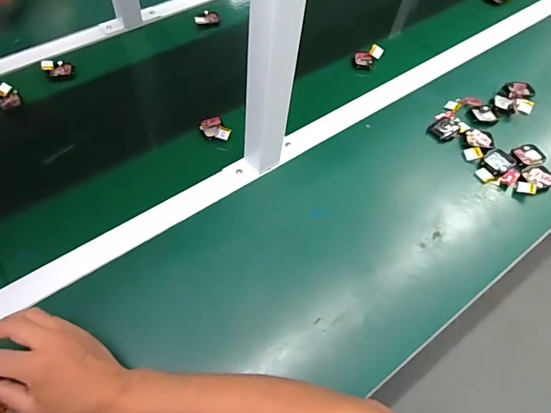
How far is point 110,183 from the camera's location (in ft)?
1.84

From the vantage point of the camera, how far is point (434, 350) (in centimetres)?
115.3

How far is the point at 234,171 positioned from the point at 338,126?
19.2cm

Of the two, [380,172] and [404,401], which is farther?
[404,401]

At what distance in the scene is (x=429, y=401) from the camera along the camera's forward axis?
112.7 cm

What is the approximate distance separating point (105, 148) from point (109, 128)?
0.05 m

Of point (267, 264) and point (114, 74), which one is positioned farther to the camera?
point (114, 74)

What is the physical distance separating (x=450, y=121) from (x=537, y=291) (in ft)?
3.46

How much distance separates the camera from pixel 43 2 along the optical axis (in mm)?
843

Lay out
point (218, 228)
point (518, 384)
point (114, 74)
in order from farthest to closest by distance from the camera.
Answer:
point (518, 384)
point (114, 74)
point (218, 228)

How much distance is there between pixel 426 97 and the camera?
683 mm

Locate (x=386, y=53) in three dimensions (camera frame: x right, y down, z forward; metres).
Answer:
(0.202, -0.283, 0.734)

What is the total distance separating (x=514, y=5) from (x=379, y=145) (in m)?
0.52

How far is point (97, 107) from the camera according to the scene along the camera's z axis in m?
0.77

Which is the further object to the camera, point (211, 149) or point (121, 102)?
point (121, 102)

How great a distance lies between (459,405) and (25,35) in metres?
1.42

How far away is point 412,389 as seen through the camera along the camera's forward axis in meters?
1.14

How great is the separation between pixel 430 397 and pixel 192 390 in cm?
97.9

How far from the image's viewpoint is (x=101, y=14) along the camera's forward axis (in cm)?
103.6

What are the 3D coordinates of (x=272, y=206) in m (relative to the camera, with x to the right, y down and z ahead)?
(-0.007, 0.000, 0.583)

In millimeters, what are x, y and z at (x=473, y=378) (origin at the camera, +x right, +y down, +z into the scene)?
(524, 461, 1111)

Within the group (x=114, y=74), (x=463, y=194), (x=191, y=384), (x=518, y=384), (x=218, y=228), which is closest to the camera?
(x=191, y=384)

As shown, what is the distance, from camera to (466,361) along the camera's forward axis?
113.6 centimetres
